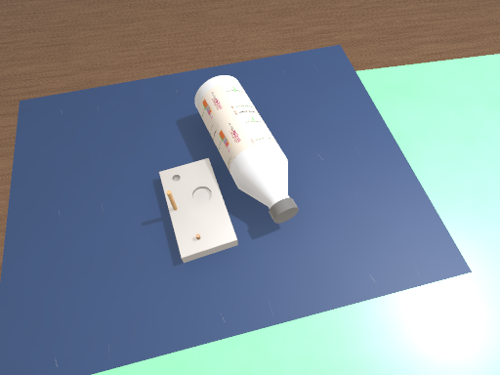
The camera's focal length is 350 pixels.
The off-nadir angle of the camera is 30°.
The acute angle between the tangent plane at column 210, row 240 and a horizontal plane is 0°.
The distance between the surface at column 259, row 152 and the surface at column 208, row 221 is 9.6 cm.
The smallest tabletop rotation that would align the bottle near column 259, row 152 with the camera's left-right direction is 65°.
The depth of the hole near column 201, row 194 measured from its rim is 0.4 cm.
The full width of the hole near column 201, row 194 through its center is 2.3 cm.
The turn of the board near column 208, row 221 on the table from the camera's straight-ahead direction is 19°.
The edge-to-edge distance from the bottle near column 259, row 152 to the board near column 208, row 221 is 1.6 cm.
